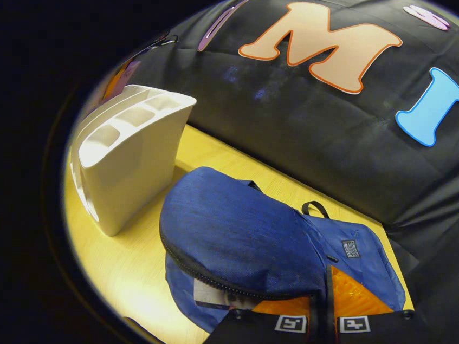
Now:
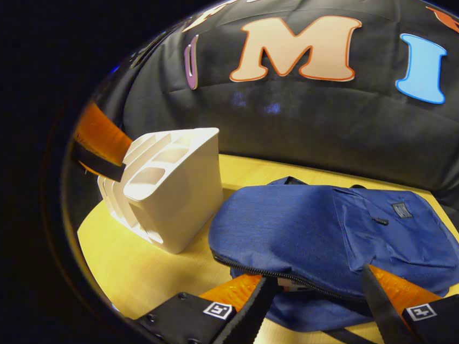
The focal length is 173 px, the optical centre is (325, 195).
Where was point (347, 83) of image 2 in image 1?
[350, 96]
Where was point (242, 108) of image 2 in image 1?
[230, 85]
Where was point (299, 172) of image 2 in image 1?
[260, 170]
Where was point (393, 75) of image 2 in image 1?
[399, 104]
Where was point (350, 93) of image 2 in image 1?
[346, 108]
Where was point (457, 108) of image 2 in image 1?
[442, 155]
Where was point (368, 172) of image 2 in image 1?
[328, 189]
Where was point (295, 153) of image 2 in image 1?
[262, 149]
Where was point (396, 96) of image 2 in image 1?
[390, 125]
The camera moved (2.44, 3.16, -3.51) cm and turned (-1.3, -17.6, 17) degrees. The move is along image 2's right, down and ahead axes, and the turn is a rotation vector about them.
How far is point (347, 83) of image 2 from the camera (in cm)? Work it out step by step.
Same point in image 1: (350, 96)
Lens distortion: too large to triangulate
Estimated depth: about 38.7 cm
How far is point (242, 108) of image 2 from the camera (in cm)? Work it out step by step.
Same point in image 1: (230, 85)
Lens distortion: too large to triangulate
Estimated depth: about 46.5 cm
